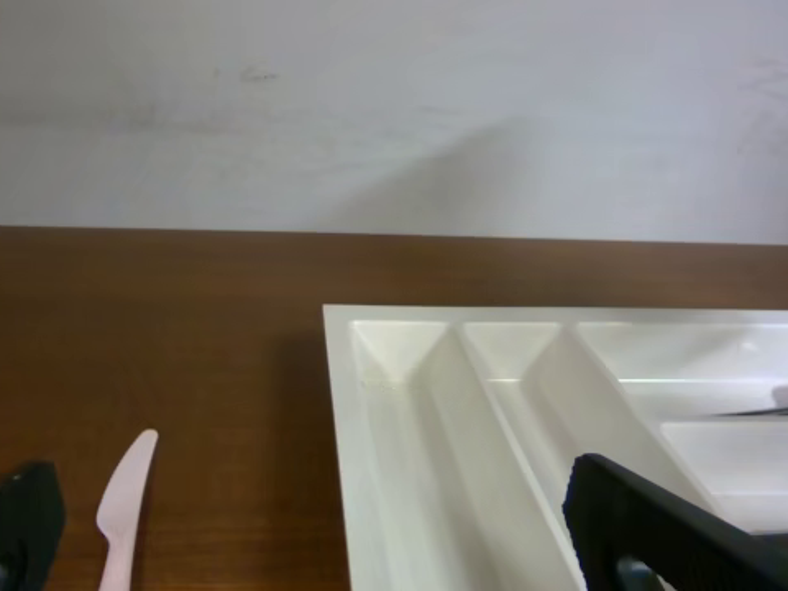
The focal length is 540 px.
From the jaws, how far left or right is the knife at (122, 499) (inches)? 4.1 to the left
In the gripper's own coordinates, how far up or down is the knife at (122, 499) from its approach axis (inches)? 5.9 down
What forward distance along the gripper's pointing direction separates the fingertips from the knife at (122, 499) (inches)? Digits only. 5.4
